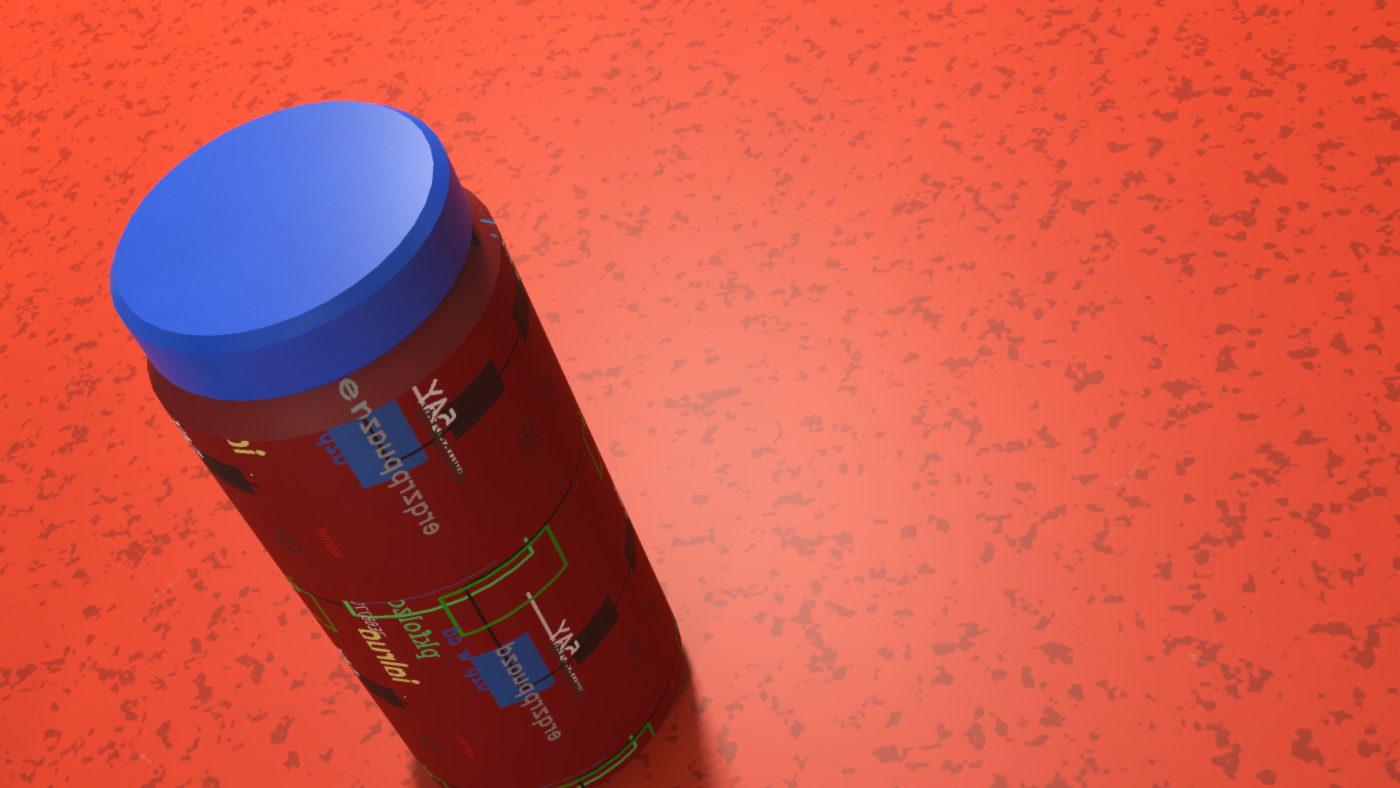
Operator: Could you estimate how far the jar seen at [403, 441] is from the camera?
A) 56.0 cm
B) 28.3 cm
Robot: B
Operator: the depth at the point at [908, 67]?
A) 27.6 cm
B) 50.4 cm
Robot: B
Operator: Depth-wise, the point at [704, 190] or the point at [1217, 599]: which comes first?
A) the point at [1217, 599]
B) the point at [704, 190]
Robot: A
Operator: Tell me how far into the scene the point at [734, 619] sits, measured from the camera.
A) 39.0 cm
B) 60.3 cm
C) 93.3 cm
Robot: A
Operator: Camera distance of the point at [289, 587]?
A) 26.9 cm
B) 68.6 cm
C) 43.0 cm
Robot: C
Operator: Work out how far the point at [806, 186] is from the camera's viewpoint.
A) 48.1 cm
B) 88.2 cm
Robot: A
